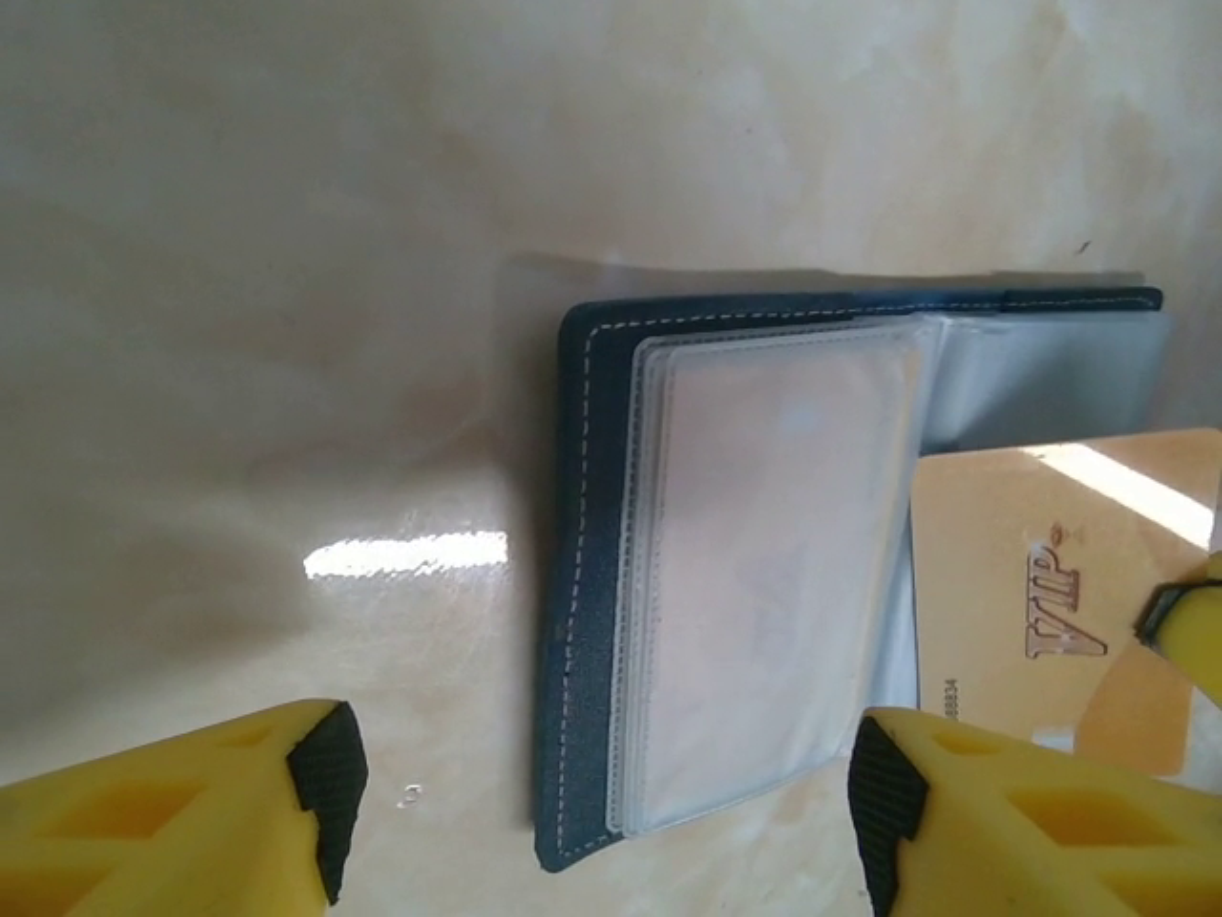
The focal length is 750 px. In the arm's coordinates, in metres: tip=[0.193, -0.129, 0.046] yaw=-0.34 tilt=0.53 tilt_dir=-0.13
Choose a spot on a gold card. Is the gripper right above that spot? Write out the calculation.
Gold card: pixel (1045, 545)
Where the gripper would land: (495, 608)
Error right in the image ≈ 0.108 m
Error up in the image ≈ -0.002 m
Image right, in the arm's axes = (cos(yaw), sin(yaw)) = (cos(-0.34), sin(-0.34)) = (0.943, -0.333)
Image up, in the arm's axes = (-sin(yaw), cos(yaw)) = (0.333, 0.943)
Move = error right × image right + error up × image up = 0.108 × (0.943, -0.333) + (-0.002) × (0.333, 0.943) = (0.101, -0.038) m
Goal = tip + move = (0.193, -0.129) + (0.101, -0.038) = (0.294, -0.167) m
Distance to move = √(0.101² + (-0.038)²) = 0.108 m
Lined up (within 0.02 m)? 0.108 ≥ 0.02, so no
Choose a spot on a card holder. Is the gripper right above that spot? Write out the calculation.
Card holder: pixel (739, 444)
Where the gripper would land: (495, 608)
Error right in the image ≈ 0.039 m
Error up in the image ≈ 0.024 m
Image right, in the arm's axes = (cos(yaw), sin(yaw)) = (cos(-0.34), sin(-0.34)) = (0.943, -0.333)
Image up, in the arm's axes = (-sin(yaw), cos(yaw)) = (0.333, 0.943)
Move = error right × image right + error up × image up = 0.039 × (0.943, -0.333) + 0.024 × (0.333, 0.943) = (0.045, 0.010) m
Goal = tip + move = (0.193, -0.129) + (0.045, 0.010) = (0.238, -0.119) m
Distance to move = √(0.045² + 0.010²) = 0.046 m
Lined up (within 0.02 m)? 0.046 ≥ 0.02, so no
